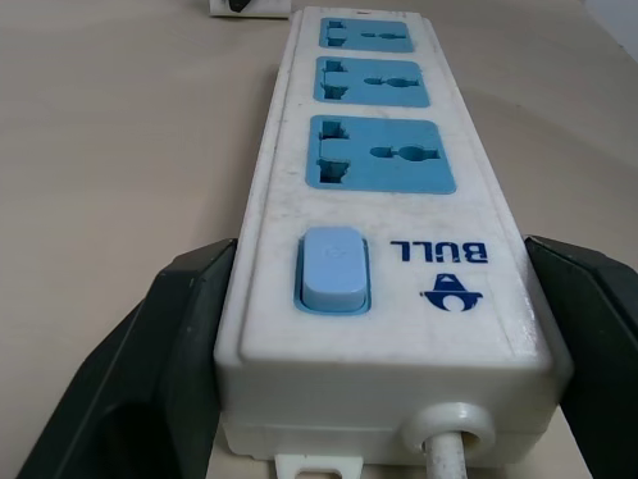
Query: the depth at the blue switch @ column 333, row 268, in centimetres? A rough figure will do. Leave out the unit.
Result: 8
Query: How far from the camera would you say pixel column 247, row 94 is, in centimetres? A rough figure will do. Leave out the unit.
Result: 20
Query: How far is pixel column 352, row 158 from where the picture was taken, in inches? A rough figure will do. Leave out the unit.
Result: 5
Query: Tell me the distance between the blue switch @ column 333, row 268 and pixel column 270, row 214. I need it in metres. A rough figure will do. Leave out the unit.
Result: 0.02
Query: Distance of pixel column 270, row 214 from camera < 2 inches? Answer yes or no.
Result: no
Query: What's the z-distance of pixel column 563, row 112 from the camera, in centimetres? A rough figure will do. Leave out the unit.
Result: 21
